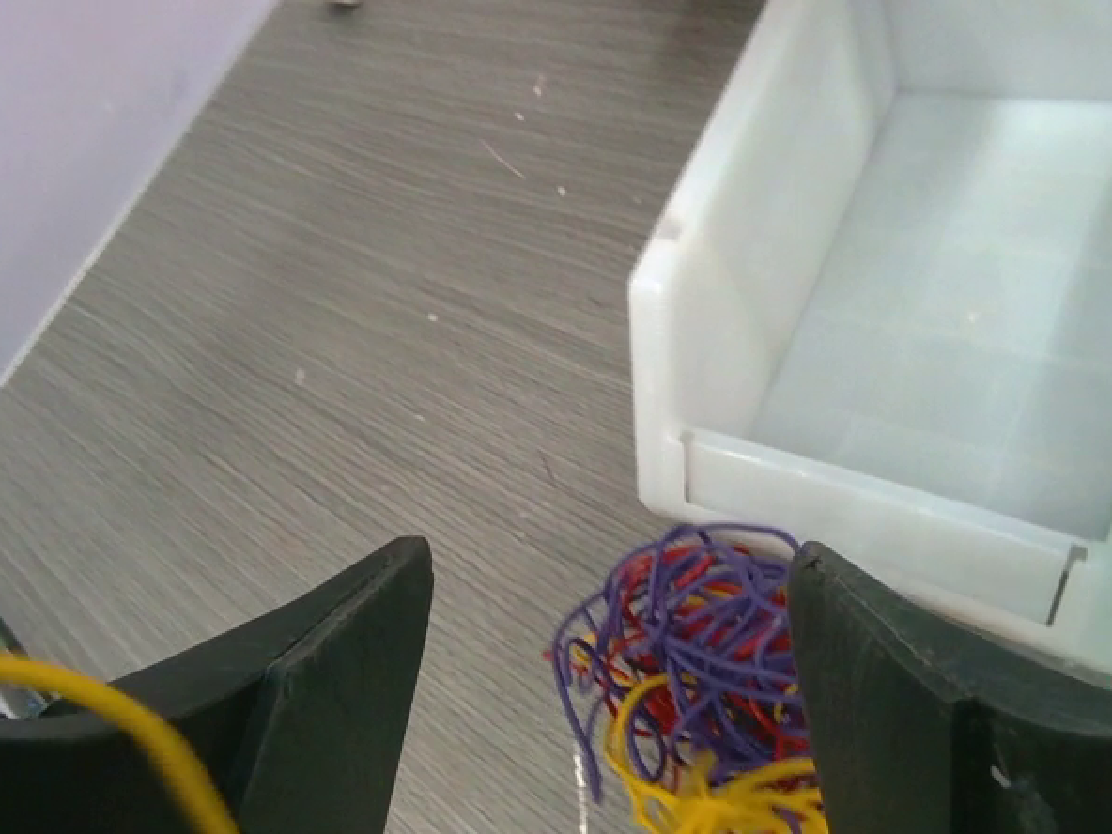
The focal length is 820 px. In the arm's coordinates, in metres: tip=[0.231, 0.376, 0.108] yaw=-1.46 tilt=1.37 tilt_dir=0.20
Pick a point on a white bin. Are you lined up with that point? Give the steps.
White bin: at (947, 286)
Spot straight below the gripper: (702, 632)
Error right in the picture ~ 0.072 m
Error up in the picture ~ 0.105 m
Picture right, in the arm's axes = (cos(yaw), sin(yaw)) = (cos(-1.46), sin(-1.46)) = (0.111, -0.994)
Picture up, in the arm's axes = (-sin(yaw), cos(yaw)) = (0.994, 0.111)
Move = error right * picture right + error up * picture up = 0.072 * (0.111, -0.994) + 0.105 * (0.994, 0.111) = (0.112, -0.060) m
Goal = tip + move = (0.231, 0.376) + (0.112, -0.060) = (0.343, 0.316) m
Length of the move = sqrt(0.112**2 + (-0.060)**2) = 0.127 m
Lined up (within 0.02 m)? 0.127 >= 0.02, so no
